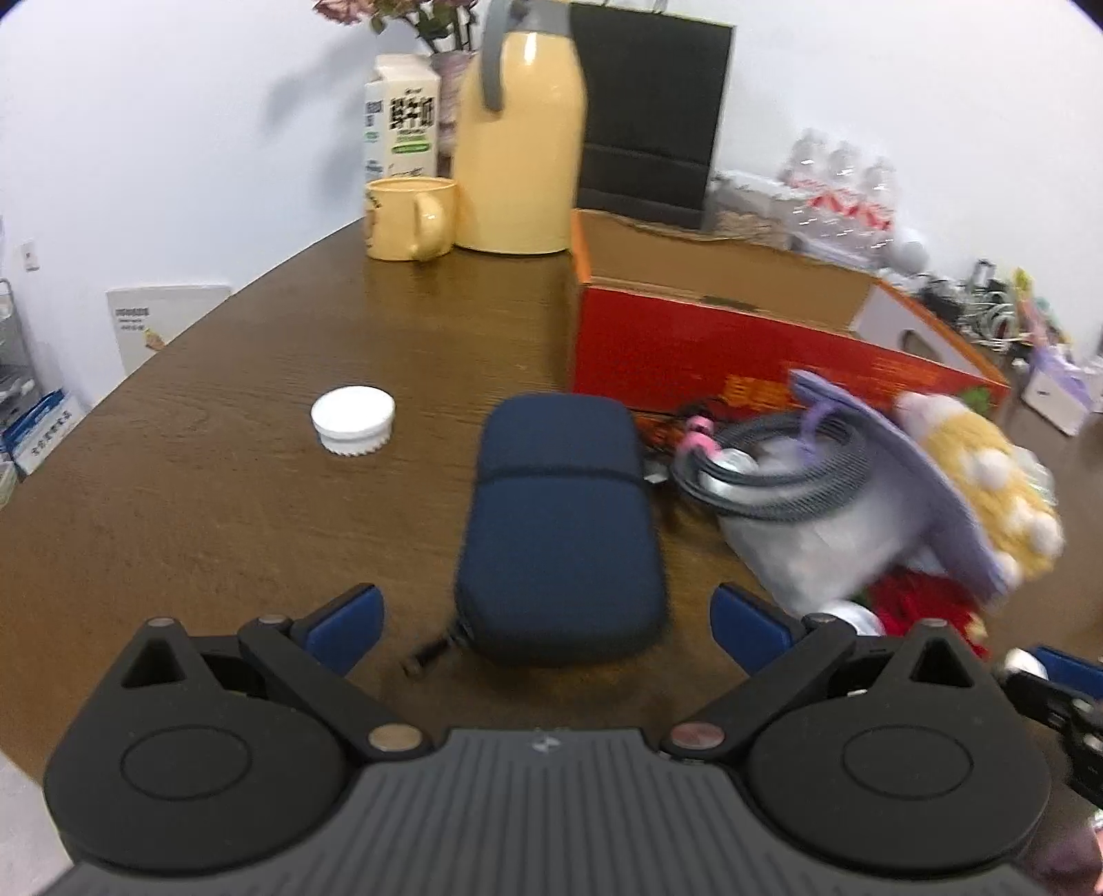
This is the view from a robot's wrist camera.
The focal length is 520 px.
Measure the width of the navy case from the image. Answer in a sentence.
In reality, the navy case is 69 millimetres wide.

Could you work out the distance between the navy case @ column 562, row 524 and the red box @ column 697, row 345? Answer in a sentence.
The actual distance between the navy case and the red box is close to 139 millimetres.

